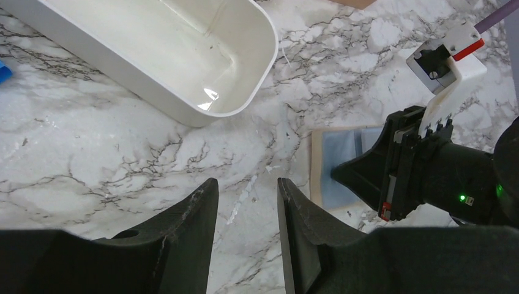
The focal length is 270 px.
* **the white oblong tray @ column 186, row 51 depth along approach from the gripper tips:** 165 mm
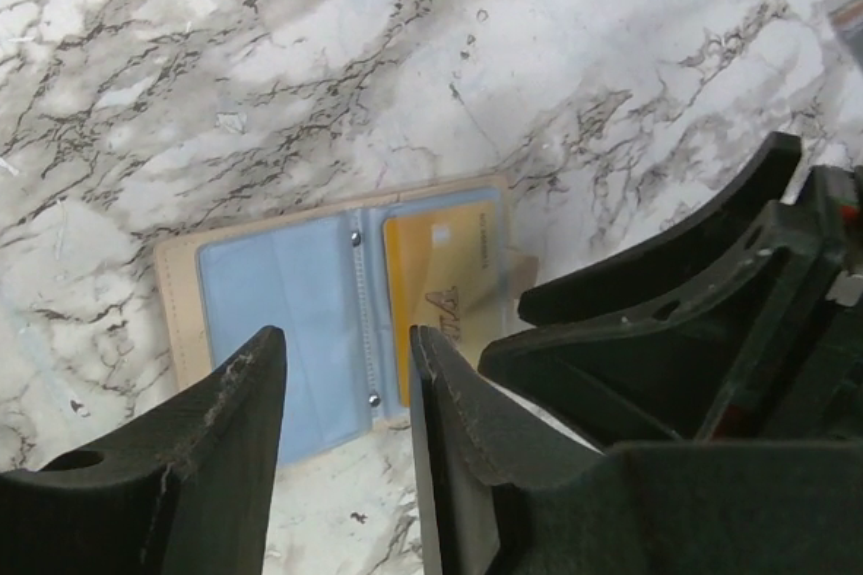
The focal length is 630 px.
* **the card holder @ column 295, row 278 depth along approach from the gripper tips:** 73 mm
